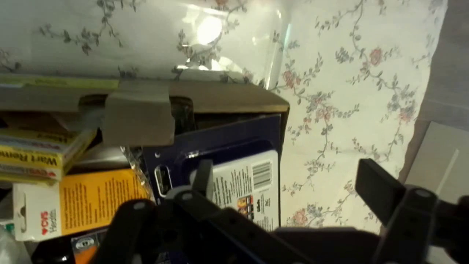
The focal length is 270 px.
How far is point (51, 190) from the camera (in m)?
0.209
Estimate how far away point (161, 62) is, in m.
0.301
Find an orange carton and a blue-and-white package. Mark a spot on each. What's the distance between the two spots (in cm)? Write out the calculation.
Orange carton: pixel (99, 198), depth ≈ 22.9 cm
Blue-and-white package: pixel (238, 183), depth ≈ 24.2 cm
Gap in the image plane ≈ 11.9 cm
Depth gap = 24.2 − 22.9 = 1.3 cm
Straight-line distance = √(gap in the image plane² + depth gap²) = √(11.9² + 1.3²) = 12.0 cm
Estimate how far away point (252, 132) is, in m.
0.249
